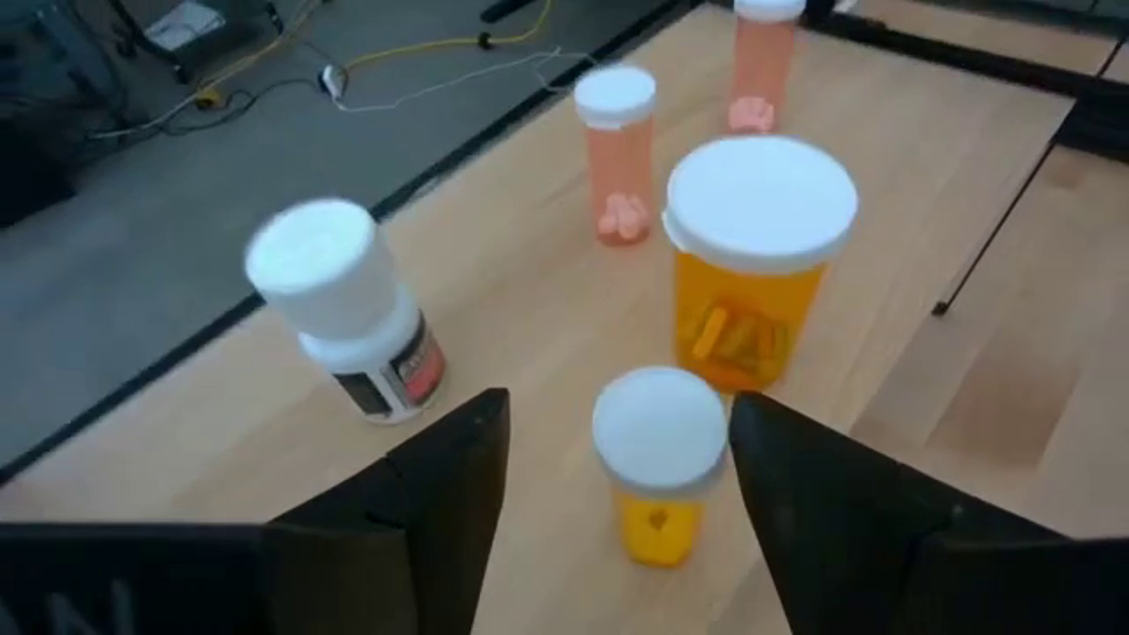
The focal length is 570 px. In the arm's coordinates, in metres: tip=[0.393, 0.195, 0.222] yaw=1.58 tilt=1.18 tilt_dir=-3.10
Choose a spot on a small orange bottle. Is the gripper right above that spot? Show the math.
Small orange bottle: pixel (660, 464)
Spot straight below the gripper: (622, 427)
Gap right in the image ≈ 0.007 m
Gap up in the image ≈ -0.008 m
Image right, in the arm's axes = (cos(yaw), sin(yaw)) = (cos(1.58), sin(1.58)) = (-0.009, 1.000)
Image up, in the arm's axes = (-sin(yaw), cos(yaw)) = (-1.000, -0.009)
Move = gap right × image right + gap up × image up = 0.007 × (-0.009, 1.000) + (-0.008) × (-1.000, -0.009) = (0.008, 0.007) m
Goal = tip + move = (0.393, 0.195) + (0.008, 0.007) = (0.401, 0.202) m
Distance to move = √(0.008² + 0.007²) = 0.011 m
Lined up (within 0.02 m)? 0.011 < 0.02, so yes
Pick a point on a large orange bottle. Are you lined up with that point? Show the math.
Large orange bottle: pixel (755, 256)
Spot straight below the gripper: (622, 427)
Gap right in the image ≈ 0.033 m
Gap up in the image ≈ 0.039 m
Image right, in the arm's axes = (cos(yaw), sin(yaw)) = (cos(1.58), sin(1.58)) = (-0.009, 1.000)
Image up, in the arm's axes = (-sin(yaw), cos(yaw)) = (-1.000, -0.009)
Move = gap right × image right + gap up × image up = 0.033 × (-0.009, 1.000) + 0.039 × (-1.000, -0.009) = (-0.039, 0.033) m
Goal = tip + move = (0.393, 0.195) + (-0.039, 0.033) = (0.354, 0.228) m
Distance to move = √((-0.039)² + 0.033²) = 0.051 m
Lined up (within 0.02 m)? 0.051 ≥ 0.02, so no
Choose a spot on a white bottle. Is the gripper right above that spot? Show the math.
White bottle: pixel (346, 302)
Spot straight below the gripper: (622, 427)
Gap right in the image ≈ -0.067 m
Gap up in the image ≈ 0.043 m
Image right, in the arm's axes = (cos(yaw), sin(yaw)) = (cos(1.58), sin(1.58)) = (-0.009, 1.000)
Image up, in the arm's axes = (-sin(yaw), cos(yaw)) = (-1.000, -0.009)
Move = gap right × image right + gap up × image up = -0.067 × (-0.009, 1.000) + 0.043 × (-1.000, -0.009) = (-0.042, -0.067) m
Goal = tip + move = (0.393, 0.195) + (-0.042, -0.067) = (0.351, 0.128) m
Distance to move = √((-0.042)² + (-0.067)²) = 0.079 m
Lined up (within 0.02 m)? 0.079 ≥ 0.02, so no
